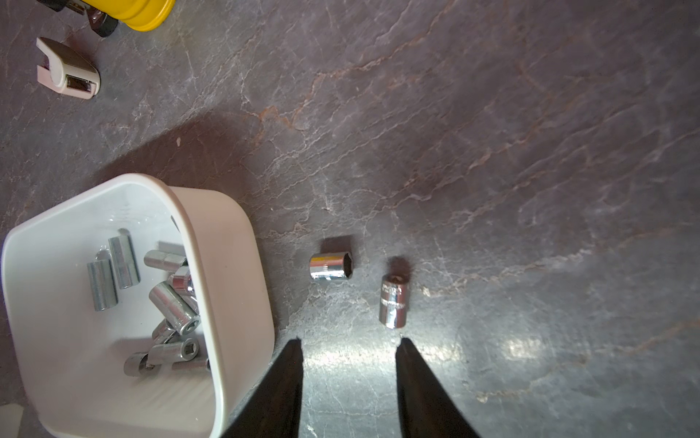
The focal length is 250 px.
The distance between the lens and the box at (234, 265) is 158 millimeters.
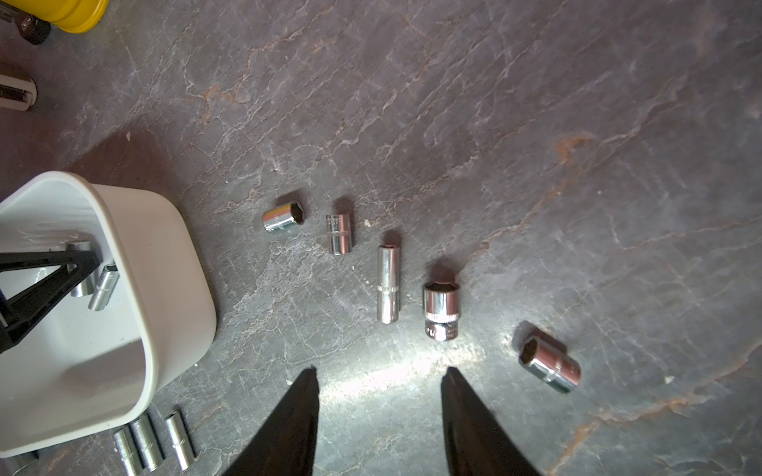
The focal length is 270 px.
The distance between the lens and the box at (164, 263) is 191 millimeters.
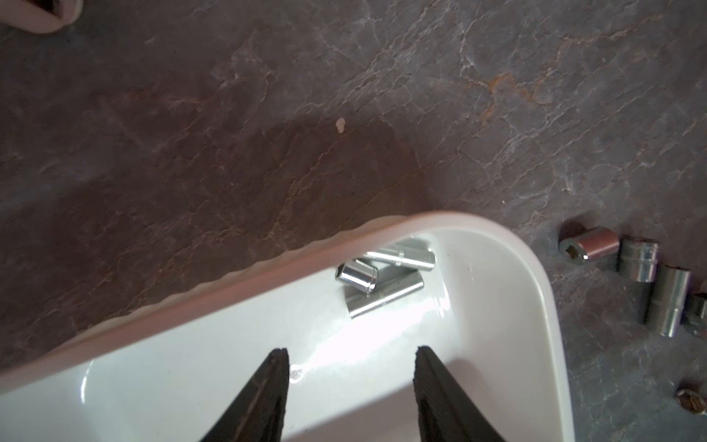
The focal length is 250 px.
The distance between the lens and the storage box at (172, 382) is 142 millimeters.
